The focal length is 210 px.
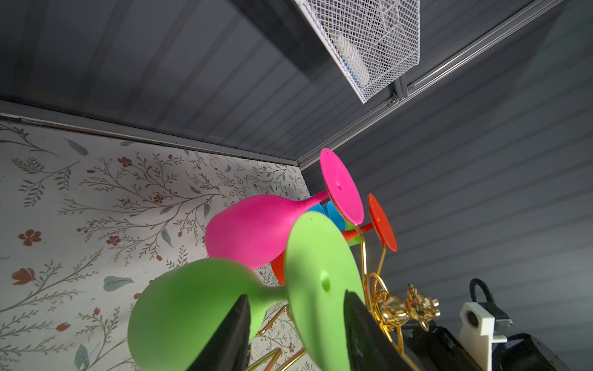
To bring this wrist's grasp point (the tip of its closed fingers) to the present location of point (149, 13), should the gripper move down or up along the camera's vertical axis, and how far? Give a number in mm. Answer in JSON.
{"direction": "up", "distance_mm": 253}

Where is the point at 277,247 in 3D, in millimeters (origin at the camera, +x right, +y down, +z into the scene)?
(-22, 65, 234)

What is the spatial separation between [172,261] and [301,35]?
1.397 feet

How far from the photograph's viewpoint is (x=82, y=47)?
265 mm

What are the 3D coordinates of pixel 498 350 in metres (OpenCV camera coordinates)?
(0.319, 0.245, 0.329)

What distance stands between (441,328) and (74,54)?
675mm

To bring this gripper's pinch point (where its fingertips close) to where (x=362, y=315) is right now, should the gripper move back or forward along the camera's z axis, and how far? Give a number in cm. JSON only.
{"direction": "back", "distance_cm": 1.7}

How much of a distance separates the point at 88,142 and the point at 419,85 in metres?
0.861

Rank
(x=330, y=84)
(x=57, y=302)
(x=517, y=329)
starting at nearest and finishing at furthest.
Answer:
(x=57, y=302)
(x=330, y=84)
(x=517, y=329)

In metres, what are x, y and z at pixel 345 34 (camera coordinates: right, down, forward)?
(0.071, -0.207, 0.305)

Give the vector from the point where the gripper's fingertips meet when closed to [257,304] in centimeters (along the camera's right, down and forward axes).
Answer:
(-2.4, 2.0, 3.8)

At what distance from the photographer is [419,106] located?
2.347 feet

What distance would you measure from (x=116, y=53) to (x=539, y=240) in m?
0.998

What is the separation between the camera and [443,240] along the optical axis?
0.674 metres

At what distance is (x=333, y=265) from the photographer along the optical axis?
0.408 feet

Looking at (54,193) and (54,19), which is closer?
(54,19)

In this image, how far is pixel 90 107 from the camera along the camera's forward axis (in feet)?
1.111

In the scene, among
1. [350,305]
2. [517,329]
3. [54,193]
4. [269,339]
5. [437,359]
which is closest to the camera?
[350,305]

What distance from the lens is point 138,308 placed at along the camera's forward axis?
0.157 meters

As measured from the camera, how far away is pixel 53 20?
9.19 inches

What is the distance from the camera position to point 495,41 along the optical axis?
1.989 feet

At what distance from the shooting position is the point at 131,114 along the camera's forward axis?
383mm

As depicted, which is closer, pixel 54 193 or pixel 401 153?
pixel 54 193

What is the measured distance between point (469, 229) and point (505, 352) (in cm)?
38.8

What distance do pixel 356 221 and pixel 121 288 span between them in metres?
0.319

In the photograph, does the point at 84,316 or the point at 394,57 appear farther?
the point at 394,57

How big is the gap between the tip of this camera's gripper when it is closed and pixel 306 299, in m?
0.007
